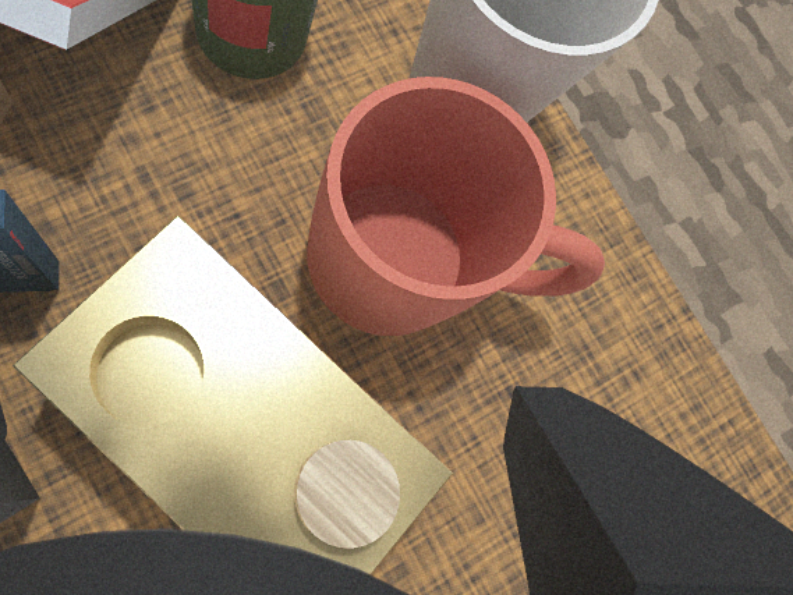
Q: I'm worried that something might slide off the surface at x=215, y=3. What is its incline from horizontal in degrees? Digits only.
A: 89
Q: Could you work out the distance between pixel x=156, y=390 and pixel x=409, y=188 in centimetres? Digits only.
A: 13.0
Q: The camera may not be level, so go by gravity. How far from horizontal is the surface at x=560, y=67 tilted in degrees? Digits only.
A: 84
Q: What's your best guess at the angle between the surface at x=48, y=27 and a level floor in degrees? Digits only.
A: 51
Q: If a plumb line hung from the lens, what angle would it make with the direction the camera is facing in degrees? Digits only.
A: 20
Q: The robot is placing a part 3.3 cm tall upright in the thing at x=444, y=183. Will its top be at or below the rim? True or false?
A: True.
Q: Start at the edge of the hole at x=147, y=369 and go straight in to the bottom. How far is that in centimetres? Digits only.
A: 1.3
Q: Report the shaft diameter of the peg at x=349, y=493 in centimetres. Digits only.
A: 3.0
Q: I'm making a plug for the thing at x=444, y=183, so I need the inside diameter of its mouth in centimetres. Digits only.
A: 6.3
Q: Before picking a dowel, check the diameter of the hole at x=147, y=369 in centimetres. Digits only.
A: 3.3
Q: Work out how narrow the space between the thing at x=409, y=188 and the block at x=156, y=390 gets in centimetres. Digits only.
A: 2.2
